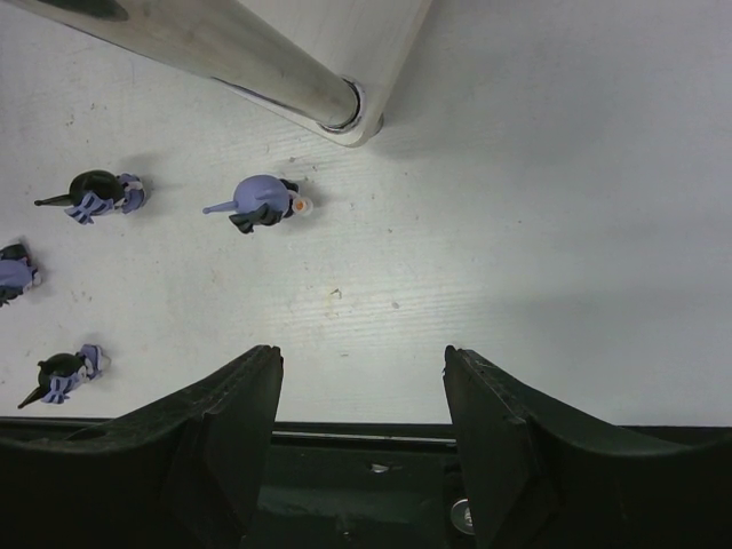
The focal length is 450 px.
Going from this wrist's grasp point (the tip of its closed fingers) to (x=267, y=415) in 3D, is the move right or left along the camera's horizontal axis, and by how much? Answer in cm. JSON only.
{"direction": "left", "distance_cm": 2.4}

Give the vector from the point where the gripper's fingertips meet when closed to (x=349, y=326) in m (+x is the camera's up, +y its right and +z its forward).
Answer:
(-0.022, -0.008, 0.191)

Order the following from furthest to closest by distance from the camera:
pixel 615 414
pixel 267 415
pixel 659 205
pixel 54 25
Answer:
pixel 54 25 → pixel 615 414 → pixel 659 205 → pixel 267 415

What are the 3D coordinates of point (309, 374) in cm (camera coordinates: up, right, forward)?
(-8.0, -4.3, 35.7)

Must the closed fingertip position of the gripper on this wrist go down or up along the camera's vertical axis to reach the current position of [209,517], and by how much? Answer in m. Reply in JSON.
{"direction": "down", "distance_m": 0.025}

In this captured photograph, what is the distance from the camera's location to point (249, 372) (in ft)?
0.356

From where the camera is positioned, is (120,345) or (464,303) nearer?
(464,303)

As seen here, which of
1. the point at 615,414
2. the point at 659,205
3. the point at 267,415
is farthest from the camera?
the point at 615,414

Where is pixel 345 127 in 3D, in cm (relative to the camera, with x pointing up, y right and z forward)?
(8.0, -1.0, 24.6)

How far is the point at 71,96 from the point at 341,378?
31.6 cm

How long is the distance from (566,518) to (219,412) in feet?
0.196

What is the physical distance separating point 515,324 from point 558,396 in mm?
60

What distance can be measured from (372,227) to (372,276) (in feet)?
0.117

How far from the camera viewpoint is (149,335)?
0.389 m

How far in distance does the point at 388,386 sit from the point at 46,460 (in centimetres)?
31.2

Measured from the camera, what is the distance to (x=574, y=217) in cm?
28.7

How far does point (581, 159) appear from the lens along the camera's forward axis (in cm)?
28.0

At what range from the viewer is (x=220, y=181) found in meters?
0.344

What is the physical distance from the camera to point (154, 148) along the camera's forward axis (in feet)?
1.159

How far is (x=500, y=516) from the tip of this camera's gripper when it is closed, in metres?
0.074

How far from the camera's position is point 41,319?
1.367 ft

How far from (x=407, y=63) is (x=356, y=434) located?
0.276 meters

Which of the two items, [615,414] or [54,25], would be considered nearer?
[615,414]

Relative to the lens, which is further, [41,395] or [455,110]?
[41,395]

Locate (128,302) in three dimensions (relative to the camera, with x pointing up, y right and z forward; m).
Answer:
(-0.026, -0.204, 0.387)

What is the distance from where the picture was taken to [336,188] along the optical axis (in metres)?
0.323

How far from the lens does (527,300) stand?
0.998 feet
